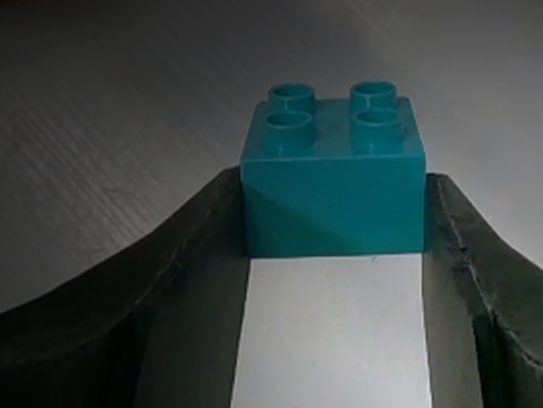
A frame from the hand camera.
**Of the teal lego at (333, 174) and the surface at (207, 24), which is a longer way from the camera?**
The surface at (207, 24).

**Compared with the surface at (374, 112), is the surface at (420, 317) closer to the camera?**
No.

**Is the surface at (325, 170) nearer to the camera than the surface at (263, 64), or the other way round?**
The surface at (325, 170).

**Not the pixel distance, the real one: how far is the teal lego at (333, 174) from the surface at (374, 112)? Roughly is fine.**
~19 mm.

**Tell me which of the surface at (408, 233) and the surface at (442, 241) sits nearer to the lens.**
The surface at (442, 241).

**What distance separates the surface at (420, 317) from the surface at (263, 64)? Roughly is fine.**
~110 mm.

